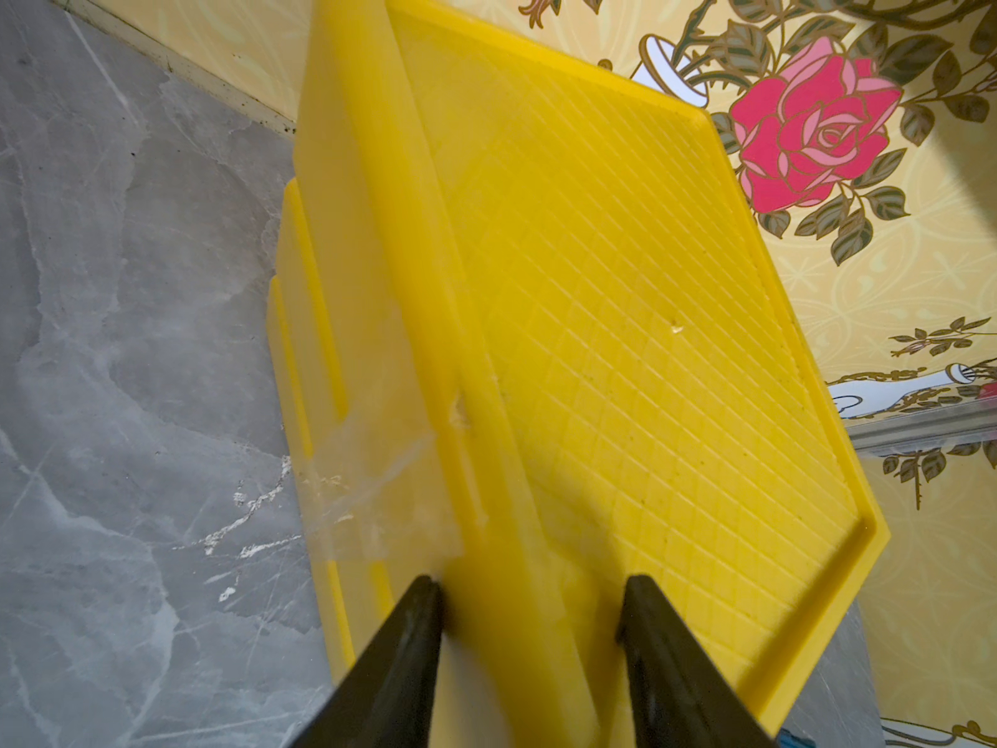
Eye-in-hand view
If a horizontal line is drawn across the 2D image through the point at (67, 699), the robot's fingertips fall above it.
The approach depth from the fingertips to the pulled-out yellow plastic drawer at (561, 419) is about 3.2 cm.
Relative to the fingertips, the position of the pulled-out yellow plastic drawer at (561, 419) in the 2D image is higher.
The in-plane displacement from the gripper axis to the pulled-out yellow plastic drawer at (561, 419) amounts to 1.0 cm to the right and 2.5 cm up.
